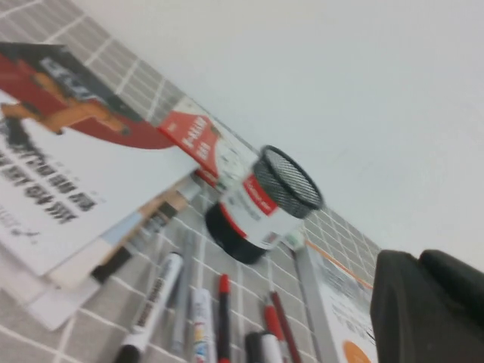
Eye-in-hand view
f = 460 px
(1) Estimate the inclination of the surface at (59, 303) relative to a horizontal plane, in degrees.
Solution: 7
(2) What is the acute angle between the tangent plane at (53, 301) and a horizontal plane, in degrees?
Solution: 9
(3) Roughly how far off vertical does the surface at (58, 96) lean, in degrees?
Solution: 88
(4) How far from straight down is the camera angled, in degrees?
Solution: 70
